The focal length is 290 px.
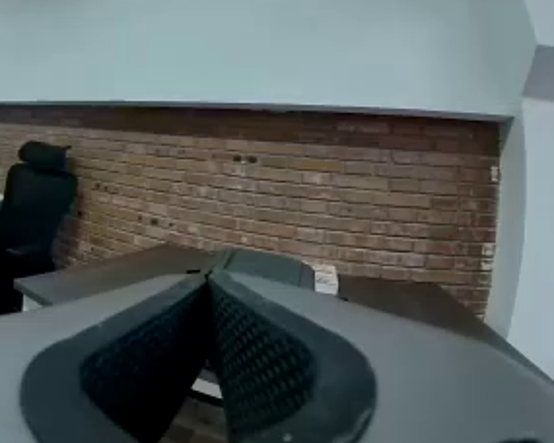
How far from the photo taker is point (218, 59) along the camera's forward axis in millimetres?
1131

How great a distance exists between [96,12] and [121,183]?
1.076 metres

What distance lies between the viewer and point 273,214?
4.233ft

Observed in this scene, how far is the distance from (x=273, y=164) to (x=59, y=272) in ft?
2.995

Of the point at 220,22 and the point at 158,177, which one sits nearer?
the point at 220,22

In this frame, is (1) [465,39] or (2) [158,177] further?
(2) [158,177]

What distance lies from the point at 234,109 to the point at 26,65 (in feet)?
5.191

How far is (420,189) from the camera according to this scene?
3.912 feet

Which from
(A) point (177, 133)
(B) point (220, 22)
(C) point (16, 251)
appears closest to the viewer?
(C) point (16, 251)

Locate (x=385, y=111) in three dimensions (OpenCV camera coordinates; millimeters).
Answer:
(434, -398, 1082)

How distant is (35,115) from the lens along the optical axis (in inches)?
58.34

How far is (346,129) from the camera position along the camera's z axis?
121.1 cm

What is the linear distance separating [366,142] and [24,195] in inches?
70.07

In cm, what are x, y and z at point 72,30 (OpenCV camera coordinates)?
(-124.1, -112.4, 124.7)

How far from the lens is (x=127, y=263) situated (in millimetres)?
960

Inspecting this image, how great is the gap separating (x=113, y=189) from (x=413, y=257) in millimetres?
1444

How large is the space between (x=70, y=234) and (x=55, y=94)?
857 mm

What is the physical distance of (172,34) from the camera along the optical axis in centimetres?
115.4

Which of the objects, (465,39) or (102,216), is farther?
(102,216)

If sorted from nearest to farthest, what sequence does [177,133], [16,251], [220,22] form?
[16,251] < [220,22] < [177,133]

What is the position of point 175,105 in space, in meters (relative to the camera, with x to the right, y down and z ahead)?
(-0.459, -0.521, 1.219)

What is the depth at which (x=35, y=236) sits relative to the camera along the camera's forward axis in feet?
4.089

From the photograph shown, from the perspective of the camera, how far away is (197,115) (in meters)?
1.306
